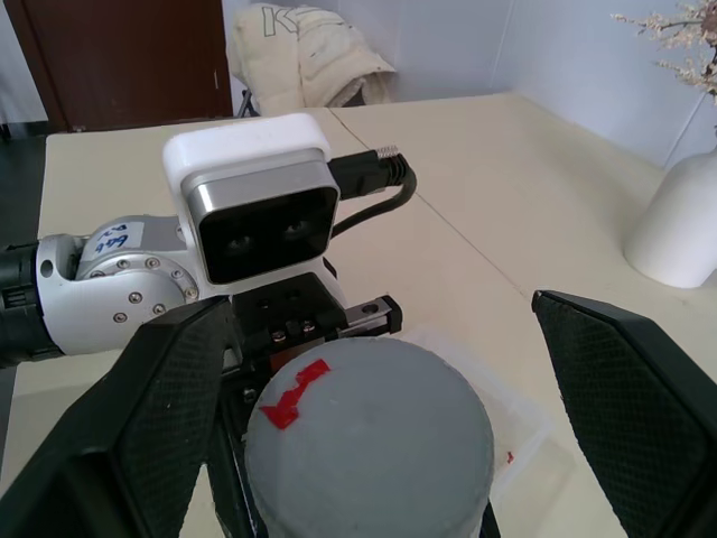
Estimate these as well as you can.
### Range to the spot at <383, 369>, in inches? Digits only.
3.3

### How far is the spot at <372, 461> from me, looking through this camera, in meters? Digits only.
0.071

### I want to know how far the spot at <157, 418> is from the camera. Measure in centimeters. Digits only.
6.4

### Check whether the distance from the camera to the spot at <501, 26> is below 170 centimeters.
yes

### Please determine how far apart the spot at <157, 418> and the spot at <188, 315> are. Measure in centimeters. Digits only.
2.2

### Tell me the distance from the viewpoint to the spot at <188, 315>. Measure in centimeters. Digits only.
8.2

